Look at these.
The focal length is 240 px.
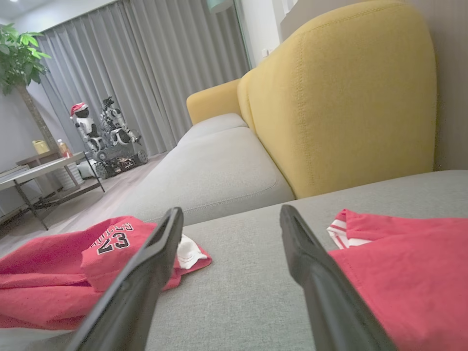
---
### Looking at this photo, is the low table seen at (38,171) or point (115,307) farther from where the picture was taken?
the low table seen at (38,171)

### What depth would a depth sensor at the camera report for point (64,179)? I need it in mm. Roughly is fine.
about 3073 millimeters

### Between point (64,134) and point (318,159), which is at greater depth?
point (64,134)

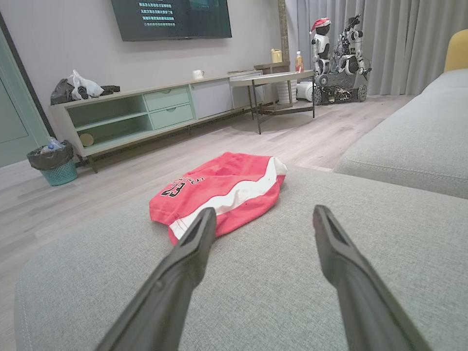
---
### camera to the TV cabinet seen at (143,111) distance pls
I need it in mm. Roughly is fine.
about 2097 millimeters

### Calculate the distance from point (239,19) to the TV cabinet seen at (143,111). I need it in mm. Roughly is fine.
about 1730 millimeters

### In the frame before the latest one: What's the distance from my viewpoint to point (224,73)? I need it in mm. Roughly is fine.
about 3541 millimeters

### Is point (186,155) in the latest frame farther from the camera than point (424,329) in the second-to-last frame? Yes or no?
yes

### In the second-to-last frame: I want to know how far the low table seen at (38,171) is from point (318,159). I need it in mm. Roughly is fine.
about 2160 millimeters

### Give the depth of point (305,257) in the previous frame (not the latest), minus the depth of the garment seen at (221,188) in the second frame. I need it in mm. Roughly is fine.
-285 millimeters

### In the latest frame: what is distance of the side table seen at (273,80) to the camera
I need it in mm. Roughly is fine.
about 2044 millimeters

